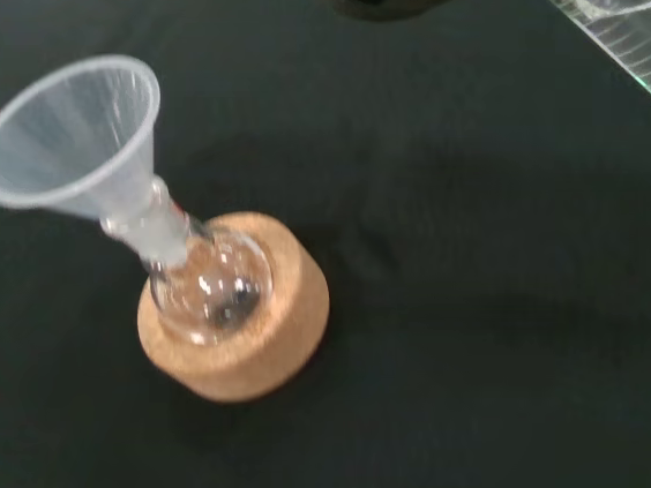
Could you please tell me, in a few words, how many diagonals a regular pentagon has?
Five diagonals
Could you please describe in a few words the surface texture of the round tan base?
Fine, speckled cork-like grain
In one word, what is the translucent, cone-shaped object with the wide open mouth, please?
Funnel
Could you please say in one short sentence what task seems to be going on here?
A small glass flask seems to be set up with a funnel for filling.
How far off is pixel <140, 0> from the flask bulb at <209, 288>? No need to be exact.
approximately 0.34 meters
